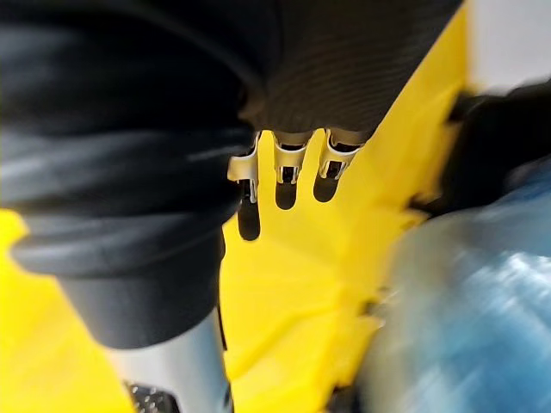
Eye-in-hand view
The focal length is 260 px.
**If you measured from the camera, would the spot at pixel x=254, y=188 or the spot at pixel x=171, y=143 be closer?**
spot at pixel x=171, y=143

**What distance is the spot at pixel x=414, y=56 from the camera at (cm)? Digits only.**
6.2

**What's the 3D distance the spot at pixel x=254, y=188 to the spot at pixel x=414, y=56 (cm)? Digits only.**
10.2

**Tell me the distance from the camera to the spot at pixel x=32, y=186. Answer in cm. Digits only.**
4.3

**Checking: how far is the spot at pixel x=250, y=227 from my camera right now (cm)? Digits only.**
17.9

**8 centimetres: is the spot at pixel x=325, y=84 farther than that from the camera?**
No.

